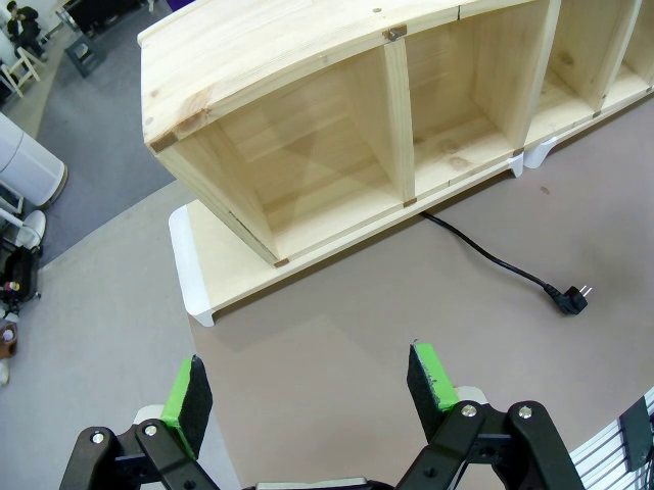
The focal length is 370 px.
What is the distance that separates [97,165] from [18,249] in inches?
32.37

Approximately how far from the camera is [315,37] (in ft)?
0.82

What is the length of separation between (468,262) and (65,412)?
2081 mm

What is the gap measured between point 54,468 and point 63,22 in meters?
5.44

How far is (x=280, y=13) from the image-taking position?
0.27m

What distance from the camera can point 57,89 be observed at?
9.401ft

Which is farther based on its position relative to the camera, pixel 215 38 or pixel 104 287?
pixel 104 287

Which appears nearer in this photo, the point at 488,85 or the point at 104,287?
the point at 488,85

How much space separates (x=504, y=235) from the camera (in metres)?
0.50

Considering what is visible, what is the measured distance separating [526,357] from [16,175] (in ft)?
8.98

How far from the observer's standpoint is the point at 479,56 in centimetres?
43.7

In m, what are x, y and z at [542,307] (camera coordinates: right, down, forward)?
(0.297, 0.079, 0.448)

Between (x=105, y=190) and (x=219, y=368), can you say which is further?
(x=105, y=190)

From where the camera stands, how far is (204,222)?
56.4 centimetres

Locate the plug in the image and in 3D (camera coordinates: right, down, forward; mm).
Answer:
[569, 298], at (323, 64, 417)

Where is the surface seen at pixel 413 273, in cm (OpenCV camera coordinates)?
(12.2, 3.2, 51.1)

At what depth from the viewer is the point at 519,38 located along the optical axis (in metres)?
0.33

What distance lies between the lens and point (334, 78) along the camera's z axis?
482 mm
